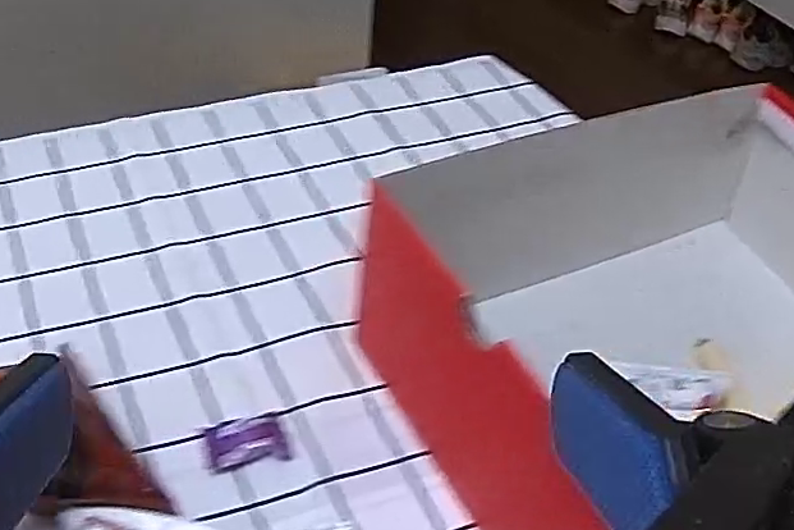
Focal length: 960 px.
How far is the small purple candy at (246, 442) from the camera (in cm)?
44.7
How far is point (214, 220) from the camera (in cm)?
56.3
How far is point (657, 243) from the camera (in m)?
0.55
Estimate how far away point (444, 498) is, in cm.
40.6
